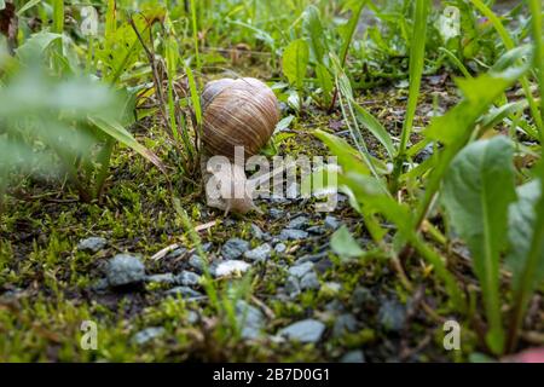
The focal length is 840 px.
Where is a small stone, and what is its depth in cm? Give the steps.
Pixel: (304, 330)
Edges: (279, 333), (324, 329)
Apparent size = sqrt((324 - 279)^2 + (333 - 329)^2) = 45 px
Physical size: about 1.5 cm
Depth = focal length * physical size / apparent size = 840 * 1.5 / 45 = 28.0 cm
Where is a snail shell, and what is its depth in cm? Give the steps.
Pixel: (237, 116)
Edges: (210, 154), (261, 82)
Apparent size = sqrt((261 - 210)^2 + (154 - 82)^2) = 88 px
Physical size: about 4.1 cm
Depth = focal length * physical size / apparent size = 840 * 4.1 / 88 = 39.1 cm
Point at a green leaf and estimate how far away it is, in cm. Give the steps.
Pixel: (484, 215)
Edges: (479, 140), (493, 351)
Apparent size = sqrt((493 - 479)^2 + (351 - 140)^2) = 211 px
Physical size: about 6.9 cm
Depth = focal length * physical size / apparent size = 840 * 6.9 / 211 = 27.5 cm
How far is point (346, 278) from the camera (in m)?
0.31
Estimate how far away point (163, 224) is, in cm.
36.5
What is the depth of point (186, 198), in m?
0.39
